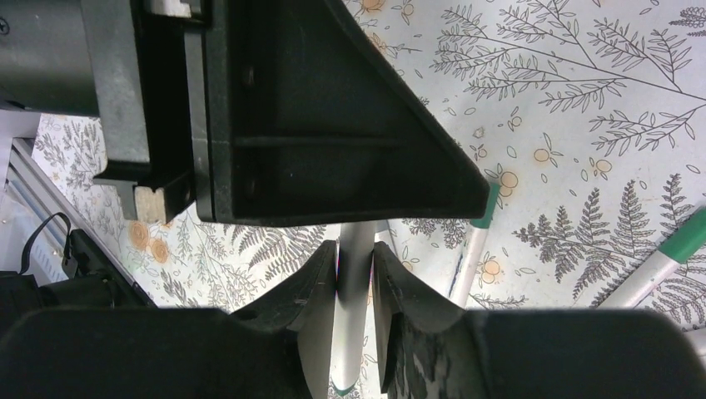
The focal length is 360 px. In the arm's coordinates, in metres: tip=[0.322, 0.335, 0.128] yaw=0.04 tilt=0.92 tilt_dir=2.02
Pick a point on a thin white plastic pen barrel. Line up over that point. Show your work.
Thin white plastic pen barrel: at (356, 232)
Going straight down, the gripper lands at: (434, 220)
Gap right in the image ≈ 0.008 m, after correcting for the viewing angle (in raw pixels, the point is left of the landing spot)
Gap up in the image ≈ 0.008 m, after correcting for the viewing angle (in raw pixels, the point is below the landing spot)
Image right, in the arm's axes = (cos(yaw), sin(yaw)) = (cos(0.04), sin(0.04)) = (0.999, 0.040)
Image up, in the arm's axes = (-sin(yaw), cos(yaw)) = (-0.040, 0.999)
Move = gap right × image right + gap up × image up = 0.008 × (0.999, 0.040) + 0.008 × (-0.040, 0.999) = (0.008, 0.008) m
Goal = tip + move = (0.322, 0.335) + (0.008, 0.008) = (0.330, 0.343) m
Length of the move = √(0.008² + 0.008²) = 0.011 m
Lined up already (within 0.02 m)? 0.011 < 0.02, so yes
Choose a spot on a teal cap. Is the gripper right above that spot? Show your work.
Teal cap: at (683, 244)
Going straight down, the gripper lands at: (434, 220)
Gap right in the image ≈ 0.137 m
Gap up in the image ≈ -0.007 m
Image right, in the arm's axes = (cos(yaw), sin(yaw)) = (cos(0.04), sin(0.04)) = (0.999, 0.040)
Image up, in the arm's axes = (-sin(yaw), cos(yaw)) = (-0.040, 0.999)
Move = gap right × image right + gap up × image up = 0.137 × (0.999, 0.040) + (-0.007) × (-0.040, 0.999) = (0.137, -0.002) m
Goal = tip + move = (0.322, 0.335) + (0.137, -0.002) = (0.459, 0.333) m
Length of the move = √(0.137² + (-0.002)²) = 0.137 m
Lined up (within 0.02 m)? 0.137 ≥ 0.02, so no
